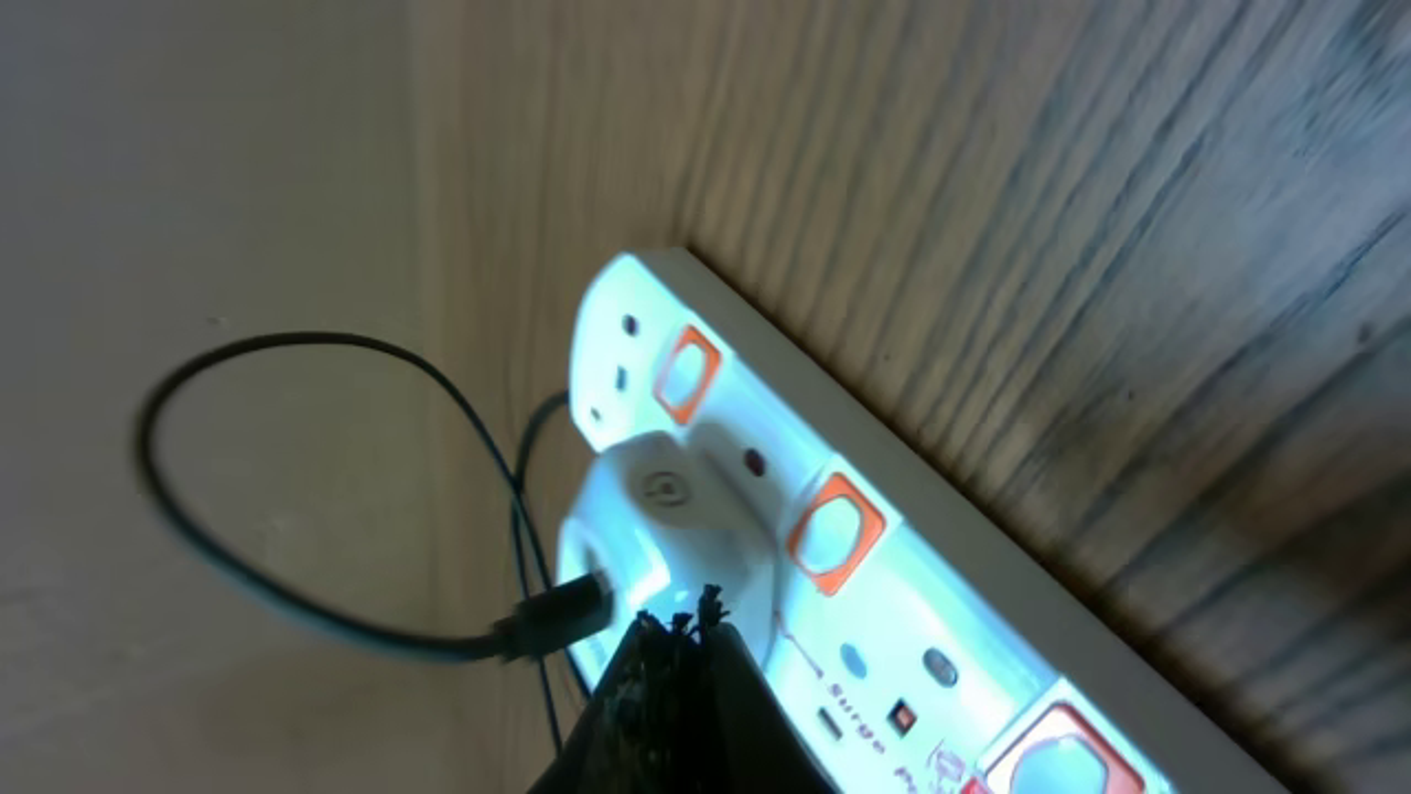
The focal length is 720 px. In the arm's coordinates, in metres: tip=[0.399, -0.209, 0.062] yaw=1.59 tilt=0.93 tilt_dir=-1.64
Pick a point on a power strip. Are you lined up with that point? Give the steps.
Power strip: pixel (957, 684)
Where the gripper would land if lowered vertically: (989, 508)
Gap right in the picture ≈ 0.009 m, after correcting for the viewing angle (in raw pixels, the point is left of the landing spot)
Gap up in the picture ≈ -0.025 m
Picture right, in the arm's axes = (cos(yaw), sin(yaw)) = (cos(1.59), sin(1.59)) = (-0.019, 1.000)
Picture up, in the arm's axes = (-sin(yaw), cos(yaw)) = (-1.000, -0.019)
Move = gap right * picture right + gap up * picture up = 0.009 * (-0.019, 1.000) + (-0.025) * (-1.000, -0.019) = (0.025, 0.009) m
New position = tip + move = (0.399, -0.209) + (0.025, 0.009) = (0.424, -0.200) m
Distance to move = sqrt(0.025^2 + 0.009^2) = 0.027 m
Lined up (within 0.02 m)? 0.027 >= 0.02, so no
